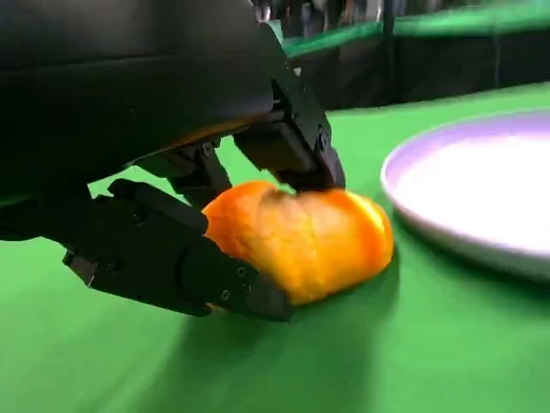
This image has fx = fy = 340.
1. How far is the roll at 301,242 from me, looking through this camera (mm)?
about 132 mm
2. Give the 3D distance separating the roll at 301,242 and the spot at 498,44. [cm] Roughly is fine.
about 88 cm
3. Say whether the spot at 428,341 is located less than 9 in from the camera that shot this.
yes
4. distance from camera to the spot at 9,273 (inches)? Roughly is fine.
about 10 in
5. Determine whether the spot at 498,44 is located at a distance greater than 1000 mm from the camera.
no
